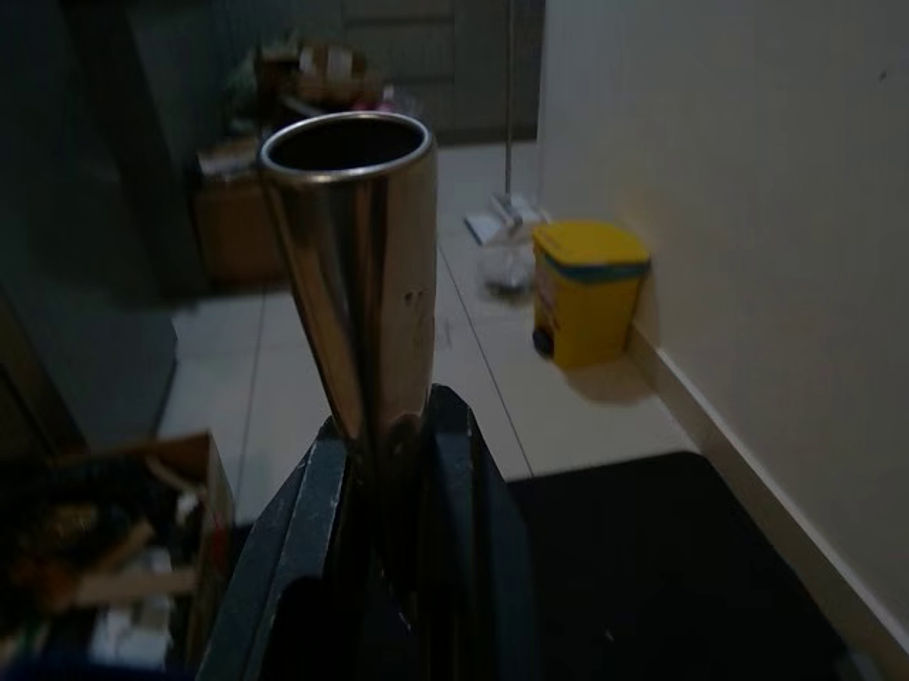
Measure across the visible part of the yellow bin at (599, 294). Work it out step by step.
Real size ~ 22.3 cm
Endpoints: (535, 295), (636, 294)
Size in the image = sqrt((636 - 535)**2 + (295 - 294)**2) = 101 px
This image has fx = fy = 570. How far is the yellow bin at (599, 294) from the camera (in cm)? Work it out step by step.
Distance from the camera = focal length * real size / size in the image = 570 * 22.3 / 101 = 125.9 cm
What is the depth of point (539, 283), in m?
1.307
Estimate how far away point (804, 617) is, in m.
0.820
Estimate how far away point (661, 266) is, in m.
1.173
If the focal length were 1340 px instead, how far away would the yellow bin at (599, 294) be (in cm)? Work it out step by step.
Distance from the camera = focal length * real size / size in the image = 1340 * 22.3 / 101 = 295.9 cm
